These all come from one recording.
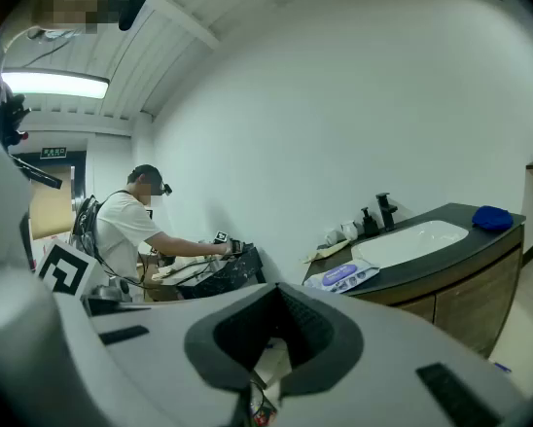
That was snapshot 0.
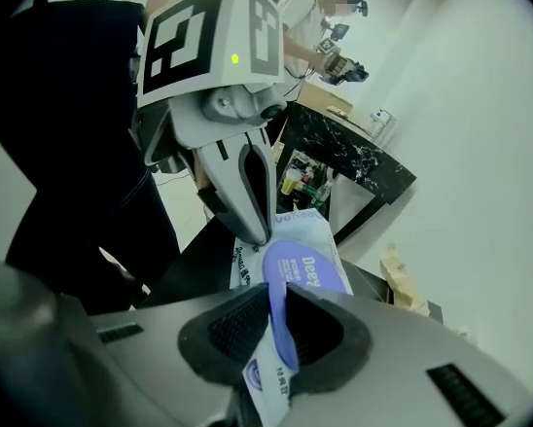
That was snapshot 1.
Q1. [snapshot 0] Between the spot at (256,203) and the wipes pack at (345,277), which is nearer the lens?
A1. The wipes pack at (345,277).

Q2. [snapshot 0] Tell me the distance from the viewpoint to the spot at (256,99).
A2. About 0.856 meters.

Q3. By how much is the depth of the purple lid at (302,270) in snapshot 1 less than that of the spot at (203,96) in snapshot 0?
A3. 0.950 meters.

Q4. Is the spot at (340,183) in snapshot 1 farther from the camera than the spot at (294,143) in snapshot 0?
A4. Yep.

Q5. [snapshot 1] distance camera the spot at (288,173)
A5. About 0.786 meters.

